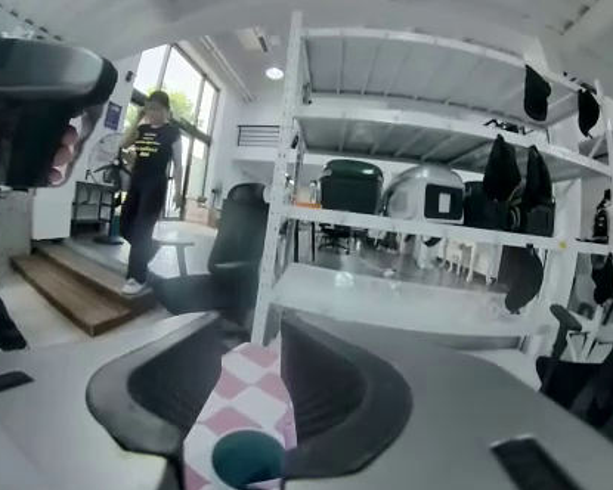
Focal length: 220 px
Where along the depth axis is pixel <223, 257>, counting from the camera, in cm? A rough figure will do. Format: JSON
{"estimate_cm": 141}
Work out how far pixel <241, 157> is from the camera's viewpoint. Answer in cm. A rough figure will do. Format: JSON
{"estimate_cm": 575}
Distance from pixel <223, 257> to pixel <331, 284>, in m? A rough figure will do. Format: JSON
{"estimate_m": 0.70}
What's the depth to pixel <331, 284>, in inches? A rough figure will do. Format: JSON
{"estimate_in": 48}
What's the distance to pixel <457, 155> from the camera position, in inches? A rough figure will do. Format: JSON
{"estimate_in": 46}
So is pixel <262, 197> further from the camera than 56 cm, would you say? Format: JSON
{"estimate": true}
